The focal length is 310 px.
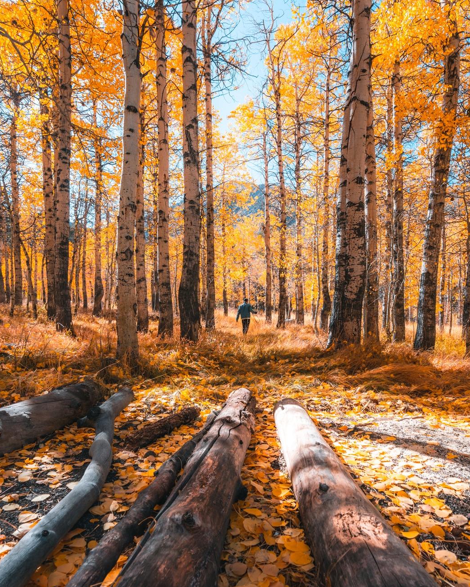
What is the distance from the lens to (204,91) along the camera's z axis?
11.0 m

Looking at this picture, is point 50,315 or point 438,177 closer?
point 438,177

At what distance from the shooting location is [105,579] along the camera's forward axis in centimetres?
159

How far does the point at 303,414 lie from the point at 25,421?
8.68ft

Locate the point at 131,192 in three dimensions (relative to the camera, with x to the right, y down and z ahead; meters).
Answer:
(-1.60, -1.59, 4.79)

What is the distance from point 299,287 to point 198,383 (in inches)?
448

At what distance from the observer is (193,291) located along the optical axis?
6983 mm

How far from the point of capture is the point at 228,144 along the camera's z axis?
10570 millimetres

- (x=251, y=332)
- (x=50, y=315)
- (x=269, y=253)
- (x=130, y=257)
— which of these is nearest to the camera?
(x=130, y=257)

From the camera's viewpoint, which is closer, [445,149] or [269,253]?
[445,149]

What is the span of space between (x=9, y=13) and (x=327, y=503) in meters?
10.8

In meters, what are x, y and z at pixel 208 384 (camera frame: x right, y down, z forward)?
(-0.42, 1.47, 5.11)

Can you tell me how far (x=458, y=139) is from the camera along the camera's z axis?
20.0ft

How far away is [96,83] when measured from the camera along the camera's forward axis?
8467 mm

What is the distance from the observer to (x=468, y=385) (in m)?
4.66

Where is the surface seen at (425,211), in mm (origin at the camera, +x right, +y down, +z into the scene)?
(9758, -4199, 15033)

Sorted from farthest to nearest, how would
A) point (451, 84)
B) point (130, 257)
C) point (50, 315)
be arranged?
point (50, 315)
point (451, 84)
point (130, 257)

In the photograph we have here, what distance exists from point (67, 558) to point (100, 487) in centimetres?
49

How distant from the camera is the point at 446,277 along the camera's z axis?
21.8 metres

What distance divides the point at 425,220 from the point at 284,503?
6772 millimetres

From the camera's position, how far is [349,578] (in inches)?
53.7

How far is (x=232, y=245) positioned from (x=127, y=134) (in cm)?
1398

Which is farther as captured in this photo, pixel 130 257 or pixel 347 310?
pixel 347 310
